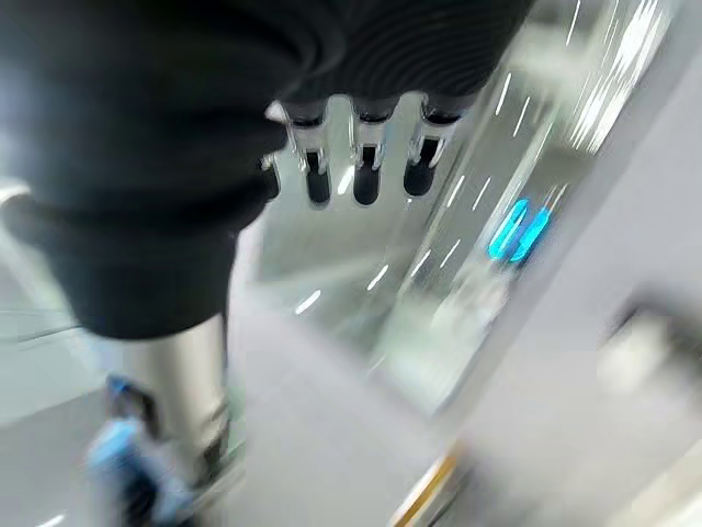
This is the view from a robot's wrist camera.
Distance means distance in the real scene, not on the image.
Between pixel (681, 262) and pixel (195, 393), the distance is 64cm.
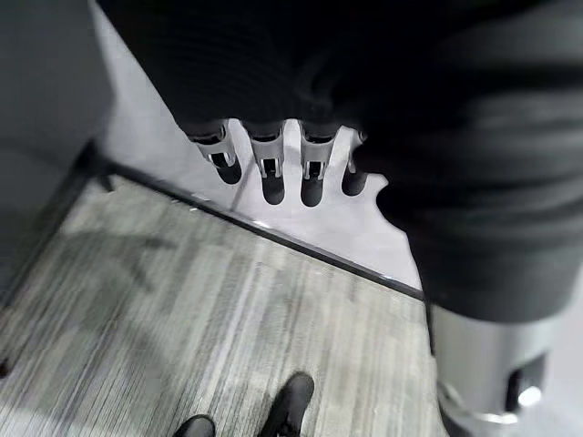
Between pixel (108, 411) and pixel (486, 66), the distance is 66cm.
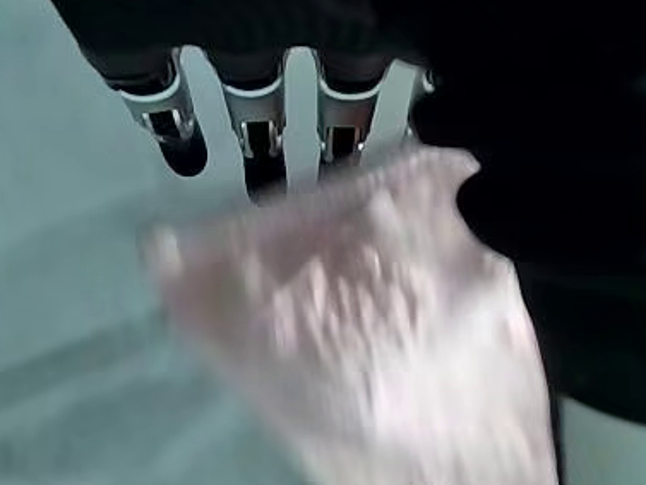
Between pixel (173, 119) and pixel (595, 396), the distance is 12cm.
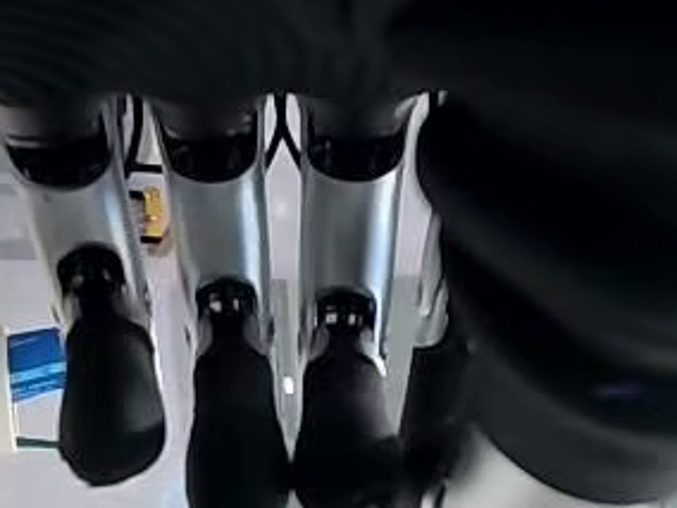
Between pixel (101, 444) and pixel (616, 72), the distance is 10cm.
